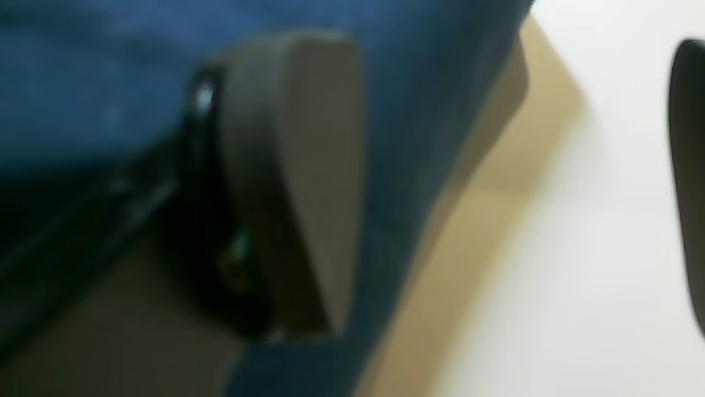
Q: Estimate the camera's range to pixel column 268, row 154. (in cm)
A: Its depth is about 8.3 centimeters.
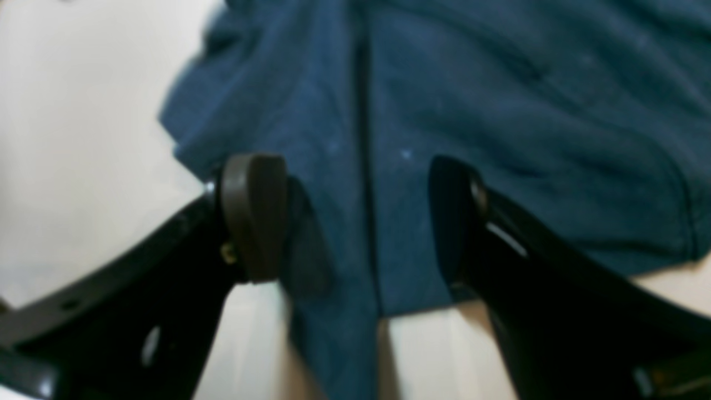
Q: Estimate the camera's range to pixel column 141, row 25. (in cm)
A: Its depth is about 14.0 centimeters.
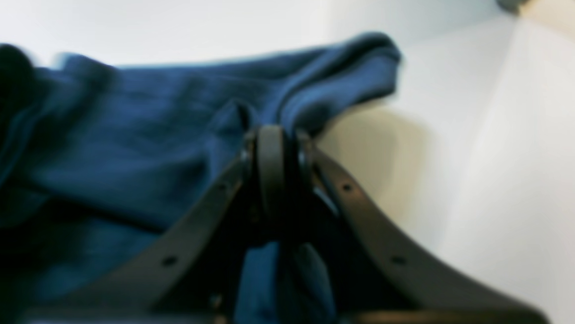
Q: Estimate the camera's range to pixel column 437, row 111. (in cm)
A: Its depth is about 21.2 centimeters.
